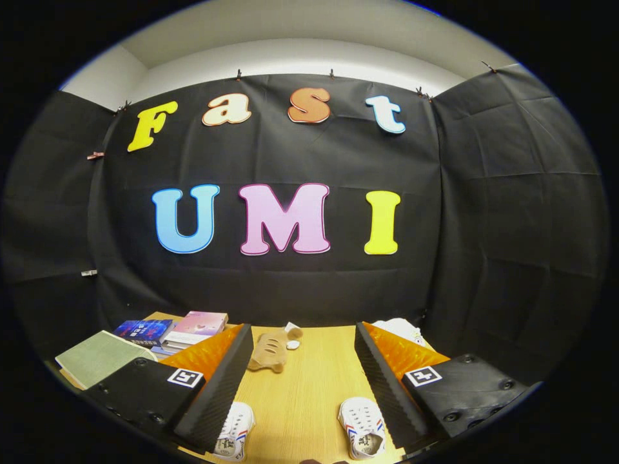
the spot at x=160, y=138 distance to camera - 75 cm.
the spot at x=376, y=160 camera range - 85 cm.
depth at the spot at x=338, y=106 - 83 cm.
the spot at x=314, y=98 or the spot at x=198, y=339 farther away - The spot at x=314, y=98.
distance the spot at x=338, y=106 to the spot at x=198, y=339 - 119 cm.
